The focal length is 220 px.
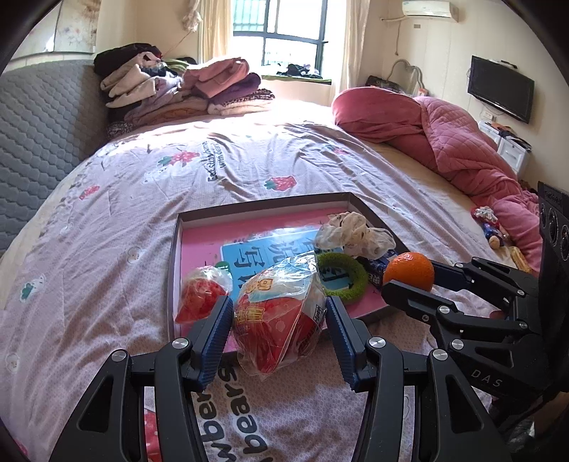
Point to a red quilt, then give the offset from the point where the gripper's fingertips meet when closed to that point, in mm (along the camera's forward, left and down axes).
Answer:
[445, 142], offset (398, -553, -377)

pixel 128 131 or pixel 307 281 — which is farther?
pixel 128 131

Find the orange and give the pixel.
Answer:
(408, 271)

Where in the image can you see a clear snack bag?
(281, 317)

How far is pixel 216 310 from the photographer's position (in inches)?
3.97

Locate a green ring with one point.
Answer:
[343, 276]

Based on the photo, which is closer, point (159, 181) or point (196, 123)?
point (159, 181)

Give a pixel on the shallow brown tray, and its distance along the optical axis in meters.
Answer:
(173, 256), 0.252 meters

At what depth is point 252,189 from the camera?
1.394 ft

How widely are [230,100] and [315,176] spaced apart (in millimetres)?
841

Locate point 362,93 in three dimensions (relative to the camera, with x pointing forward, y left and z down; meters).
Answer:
(0.698, -0.330, -0.611)

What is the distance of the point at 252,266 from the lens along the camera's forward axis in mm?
277

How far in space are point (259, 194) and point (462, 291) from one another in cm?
39.9

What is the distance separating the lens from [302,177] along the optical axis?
18.51 inches

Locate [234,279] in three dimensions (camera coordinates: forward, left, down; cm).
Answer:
(26.0, 5.7, 4.3)

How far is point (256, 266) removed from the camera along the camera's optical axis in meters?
0.276

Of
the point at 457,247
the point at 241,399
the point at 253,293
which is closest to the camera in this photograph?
the point at 253,293

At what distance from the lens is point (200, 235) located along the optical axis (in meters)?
0.314

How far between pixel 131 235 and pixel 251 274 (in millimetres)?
216

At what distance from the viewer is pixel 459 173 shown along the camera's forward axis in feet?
1.727

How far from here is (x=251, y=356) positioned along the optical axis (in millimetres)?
95

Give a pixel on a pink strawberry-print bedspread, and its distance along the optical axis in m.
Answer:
[249, 166], 0.487 m

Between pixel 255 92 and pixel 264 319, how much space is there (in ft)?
4.204
